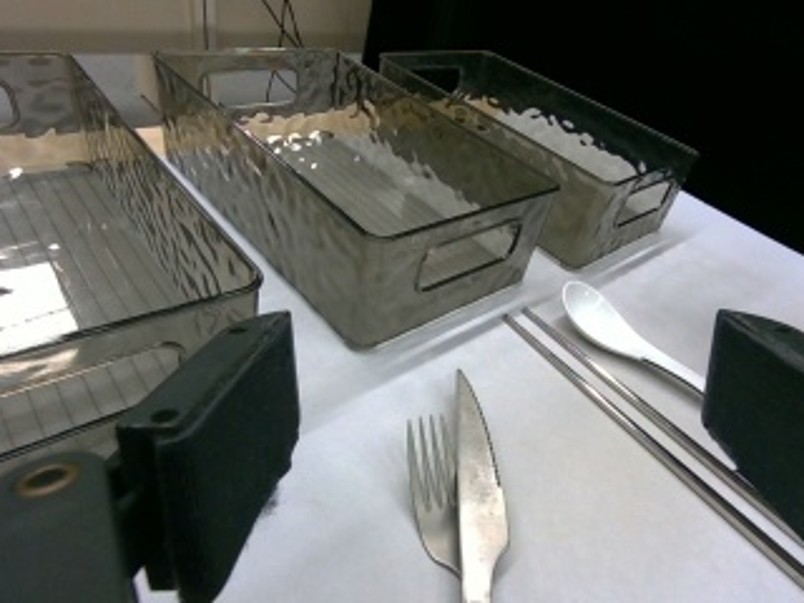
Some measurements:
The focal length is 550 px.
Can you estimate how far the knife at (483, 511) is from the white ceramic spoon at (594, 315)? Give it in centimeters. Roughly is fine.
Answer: Approx. 17 cm
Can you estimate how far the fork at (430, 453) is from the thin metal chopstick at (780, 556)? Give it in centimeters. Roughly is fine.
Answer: Approx. 17 cm
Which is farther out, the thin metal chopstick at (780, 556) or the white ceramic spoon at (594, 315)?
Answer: The white ceramic spoon
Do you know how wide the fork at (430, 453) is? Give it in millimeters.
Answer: Approx. 19 mm
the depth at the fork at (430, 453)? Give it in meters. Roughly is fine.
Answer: Approx. 0.26 m
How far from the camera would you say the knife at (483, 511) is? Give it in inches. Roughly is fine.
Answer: Approx. 9 in
